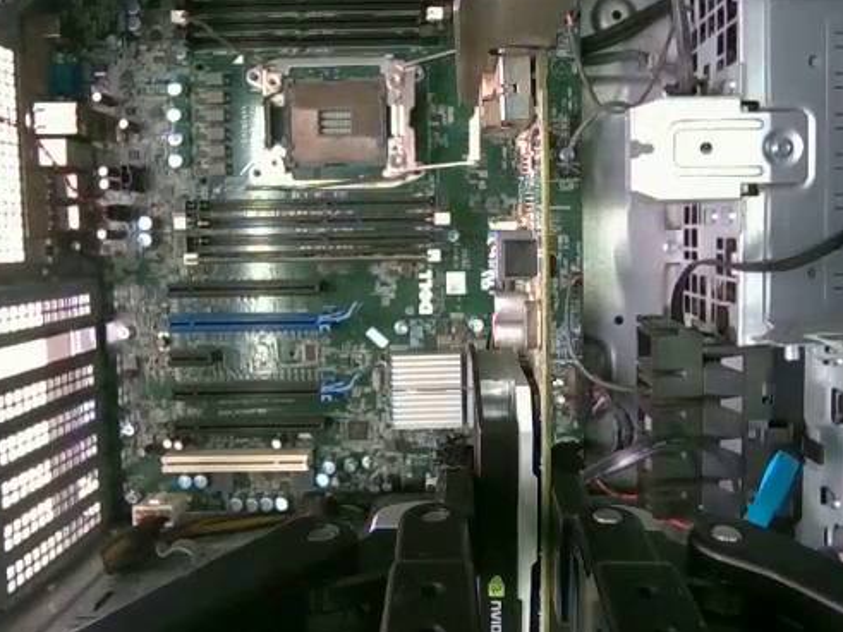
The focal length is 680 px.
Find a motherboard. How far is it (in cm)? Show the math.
Pixel: (315, 227)
Edge pixels: (55, 239), (579, 239)
Apparent size = 579 − 55 = 524 px
Actual size ≈ 30.3 cm
Depth = focal length × actual size / apparent size = 680 × 30.3 / 524 = 39.3 cm
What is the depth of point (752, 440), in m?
0.324
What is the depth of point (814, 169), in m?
0.321
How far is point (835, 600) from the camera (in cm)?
8.4
